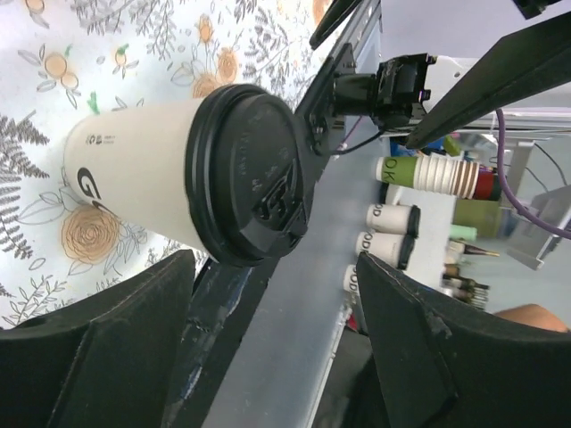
Question: From the camera's view, does putting your hand on the left side of the white paper cup seen at 387,218 and pushing move the white paper cup seen at 387,218 toward the black lid seen at 251,216?
Answer: No.

Question: If the white paper cup seen at 387,218 should be pushed away from the black lid seen at 251,216, do the fingers go on its left or right side in the camera image?
Answer: Left.

